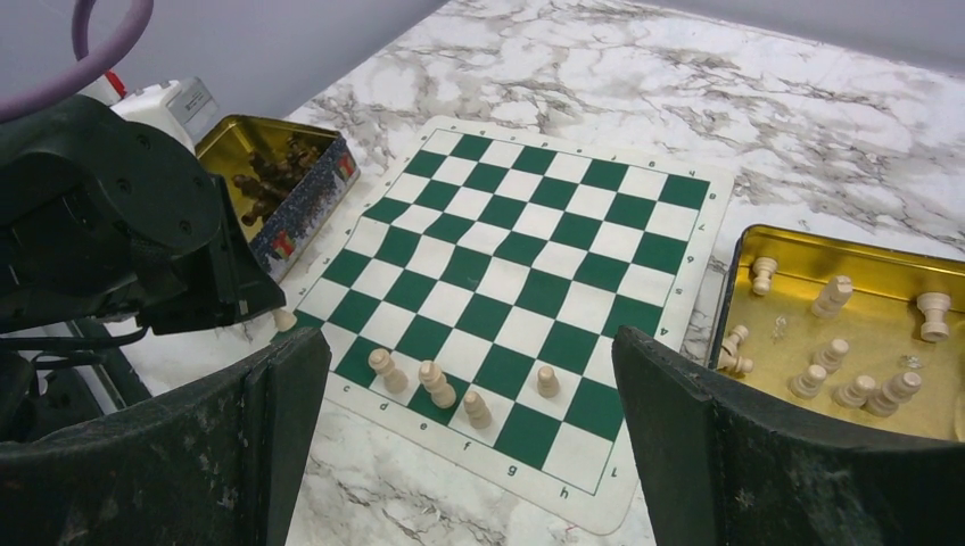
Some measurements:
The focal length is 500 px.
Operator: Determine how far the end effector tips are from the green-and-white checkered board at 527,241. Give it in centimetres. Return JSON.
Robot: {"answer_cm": 30.3}
